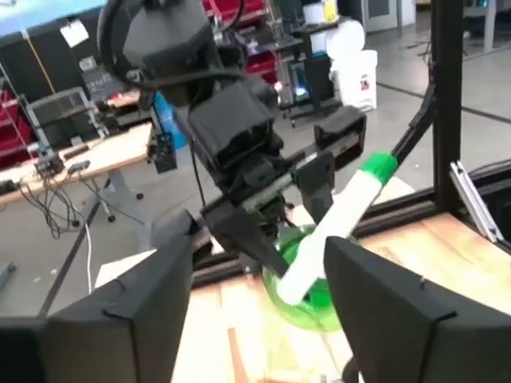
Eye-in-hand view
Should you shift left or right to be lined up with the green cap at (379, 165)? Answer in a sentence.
It's right for the green cap at (379, 165).
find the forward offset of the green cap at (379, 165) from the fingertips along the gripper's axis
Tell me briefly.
The green cap at (379, 165): 7.3 cm.
